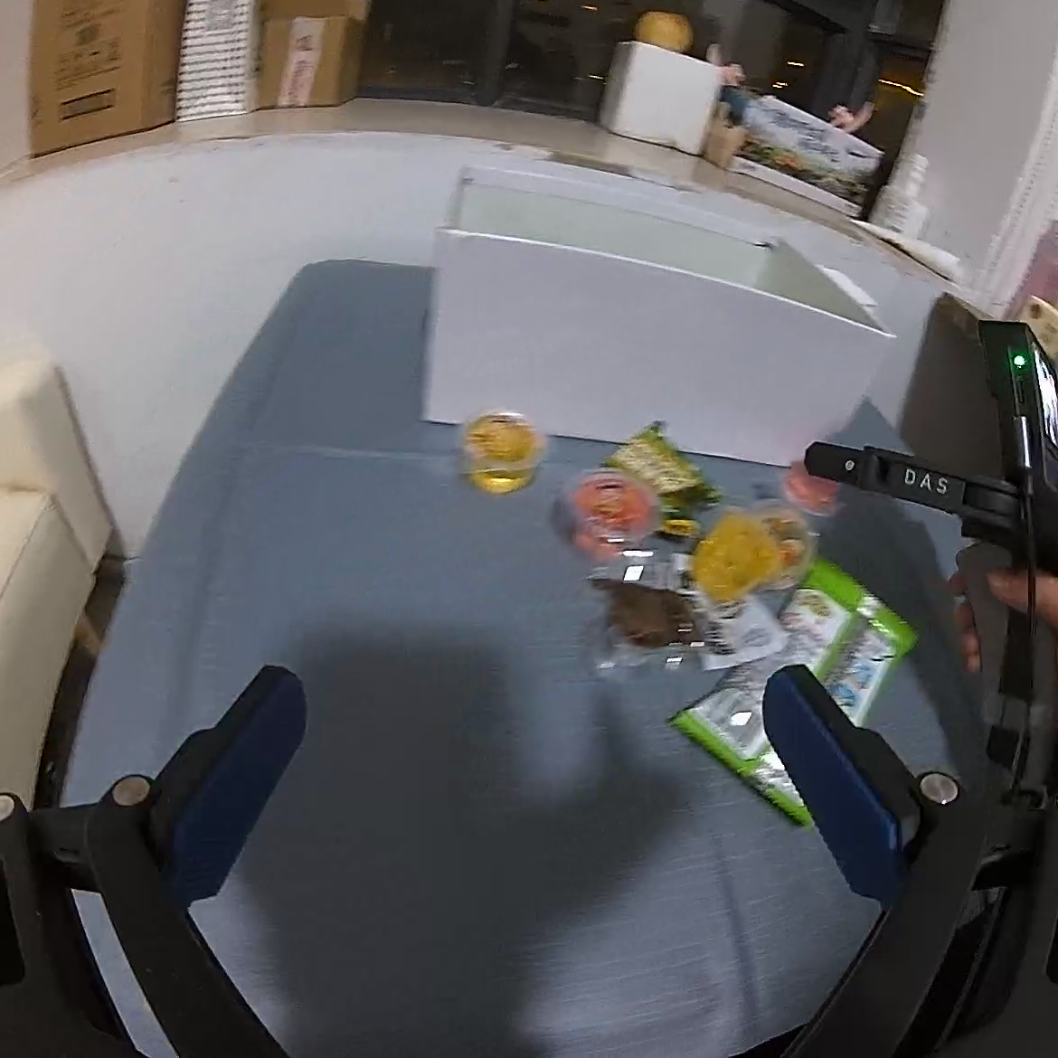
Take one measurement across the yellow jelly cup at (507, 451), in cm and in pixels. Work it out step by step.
True size ≈ 4.1 cm
Opposite edges: (467, 459), (545, 445)
Size in the image = √((545 - 467)² + (459 - 445)²) = 79 px
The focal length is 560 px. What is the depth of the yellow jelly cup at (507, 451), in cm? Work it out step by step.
Depth = focal length × true size / size in the image = 560 × 4.1 / 79 = 29.1 cm
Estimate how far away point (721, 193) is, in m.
0.523
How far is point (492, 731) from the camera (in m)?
0.201
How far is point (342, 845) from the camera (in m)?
0.156
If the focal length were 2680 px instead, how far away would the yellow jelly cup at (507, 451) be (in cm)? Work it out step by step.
Depth = focal length × true size / size in the image = 2680 × 4.1 / 79 = 139.1 cm
